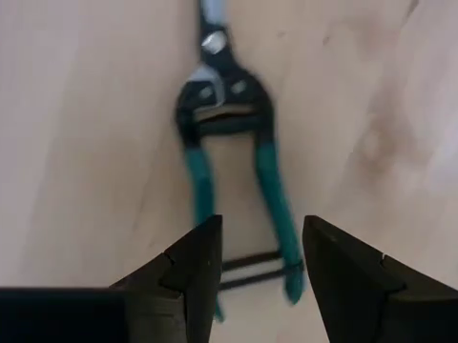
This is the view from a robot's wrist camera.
end effector line-up move for the shears at <266, 170>: Right: 0.7 centimetres, up: 0.3 centimetres
forward distance from the gripper tips along the approach axis to the shears at <266, 170>: 5.3 centimetres
